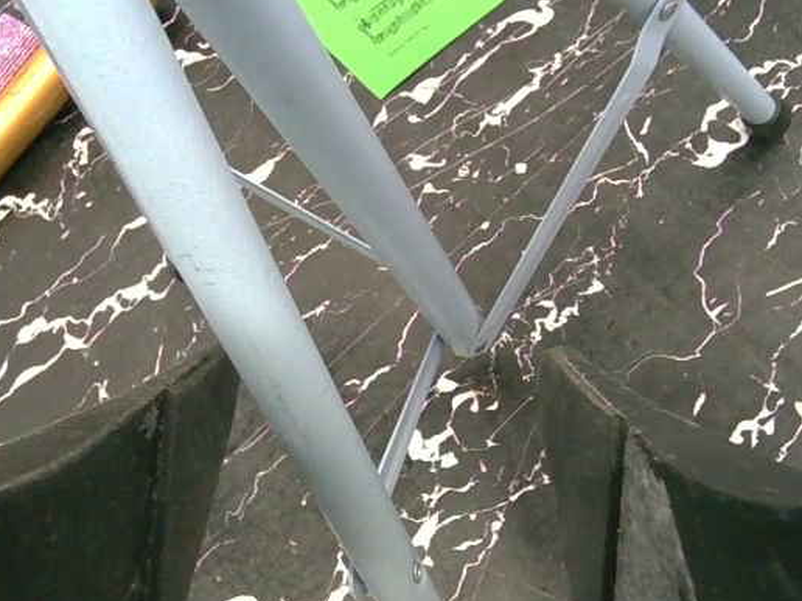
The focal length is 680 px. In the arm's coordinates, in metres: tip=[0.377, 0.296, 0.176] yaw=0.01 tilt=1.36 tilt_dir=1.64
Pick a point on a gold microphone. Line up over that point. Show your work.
Gold microphone: pixel (31, 101)
Going straight down, the gripper lands at: (383, 359)
Offset right in the image ≈ -0.291 m
Offset up in the image ≈ 0.261 m
Image right, in the arm's axes = (cos(yaw), sin(yaw)) = (cos(0.01), sin(0.01)) = (1.000, 0.010)
Image up, in the arm's axes = (-sin(yaw), cos(yaw)) = (-0.010, 1.000)
Move = offset right × image right + offset up × image up = -0.291 × (1.000, 0.010) + 0.261 × (-0.010, 1.000) = (-0.294, 0.258) m
Goal = tip + move = (0.377, 0.296) + (-0.294, 0.258) = (0.083, 0.554) m
Length of the move = √((-0.294)² + 0.258²) = 0.391 m
Lined up before the move (within 0.02 m)? 0.391 ≥ 0.02, so no
